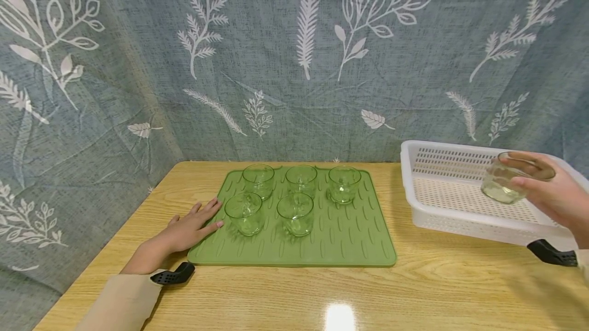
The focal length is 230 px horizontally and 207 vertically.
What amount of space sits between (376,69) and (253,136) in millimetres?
366

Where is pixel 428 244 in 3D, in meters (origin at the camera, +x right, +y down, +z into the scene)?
(0.253, 0.181, 0.463)

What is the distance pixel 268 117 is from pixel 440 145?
18.04 inches

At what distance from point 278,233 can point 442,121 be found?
518mm

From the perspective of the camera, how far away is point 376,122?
0.599 metres

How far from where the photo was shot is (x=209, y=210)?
0.523 meters

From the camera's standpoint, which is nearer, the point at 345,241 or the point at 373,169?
the point at 345,241

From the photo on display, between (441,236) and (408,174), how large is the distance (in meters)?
0.159

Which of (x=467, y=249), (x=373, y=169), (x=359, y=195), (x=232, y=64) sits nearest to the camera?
(x=467, y=249)

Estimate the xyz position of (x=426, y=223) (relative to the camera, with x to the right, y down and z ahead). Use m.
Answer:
(0.250, 0.135, 0.467)

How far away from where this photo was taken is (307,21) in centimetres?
45.2

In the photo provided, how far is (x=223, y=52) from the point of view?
49.8cm

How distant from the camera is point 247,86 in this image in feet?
1.777

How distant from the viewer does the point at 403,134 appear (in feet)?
2.041

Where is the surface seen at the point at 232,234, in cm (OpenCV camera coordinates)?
(-15.2, 16.3, 48.0)

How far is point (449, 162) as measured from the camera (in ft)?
1.973

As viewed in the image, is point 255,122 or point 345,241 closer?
point 345,241

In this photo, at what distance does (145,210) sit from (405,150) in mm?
653

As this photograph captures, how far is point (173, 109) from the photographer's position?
0.596m

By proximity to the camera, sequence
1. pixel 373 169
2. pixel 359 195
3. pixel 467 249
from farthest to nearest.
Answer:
pixel 373 169, pixel 359 195, pixel 467 249

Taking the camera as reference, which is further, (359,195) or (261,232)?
(359,195)

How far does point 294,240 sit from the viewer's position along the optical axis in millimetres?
467

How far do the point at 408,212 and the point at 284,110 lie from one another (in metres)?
0.413
